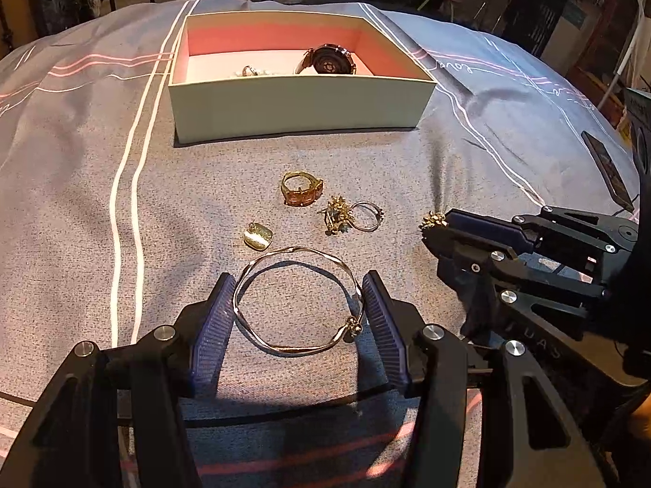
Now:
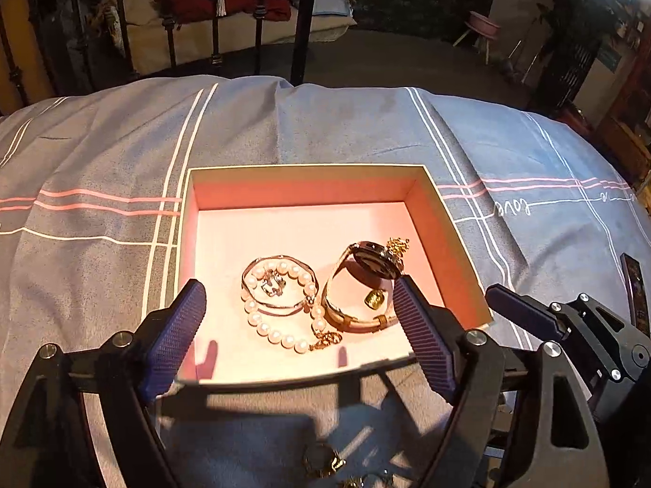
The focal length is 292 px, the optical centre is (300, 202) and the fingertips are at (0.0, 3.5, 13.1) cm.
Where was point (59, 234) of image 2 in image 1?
[68, 87]
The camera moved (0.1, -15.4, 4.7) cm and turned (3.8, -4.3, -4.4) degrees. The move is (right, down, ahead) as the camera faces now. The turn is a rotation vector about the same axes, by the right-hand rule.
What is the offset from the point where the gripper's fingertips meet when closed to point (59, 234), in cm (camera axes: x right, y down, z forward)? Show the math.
Same point in image 1: (68, 87)
Lens distortion: too large to triangulate
Estimated depth: about 19.2 cm
Right of the camera: about -21.5 cm
Down from the camera: about 2.8 cm
From the fingertips = (right, down, depth) - fingertips = (-21.5, 2.8, 19.2) - (0.0, 3.5, 13.1) = (-21.5, -0.7, 6.1) cm
Is that point where the fingertips would close? no
